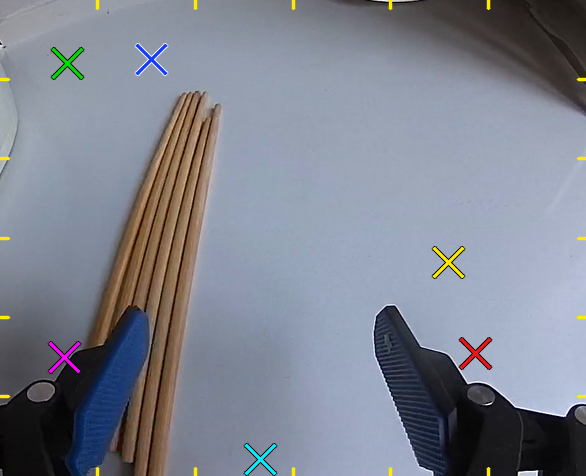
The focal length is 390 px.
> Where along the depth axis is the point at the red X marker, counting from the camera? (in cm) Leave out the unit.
16.3
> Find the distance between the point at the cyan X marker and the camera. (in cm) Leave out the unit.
14.7
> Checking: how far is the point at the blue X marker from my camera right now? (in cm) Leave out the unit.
30.9
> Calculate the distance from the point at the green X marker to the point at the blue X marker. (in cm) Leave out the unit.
11.4
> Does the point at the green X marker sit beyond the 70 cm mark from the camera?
no
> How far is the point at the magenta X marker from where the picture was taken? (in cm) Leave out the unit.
17.4
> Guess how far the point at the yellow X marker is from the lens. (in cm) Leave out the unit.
18.7
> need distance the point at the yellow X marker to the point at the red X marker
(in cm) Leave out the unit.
4.8
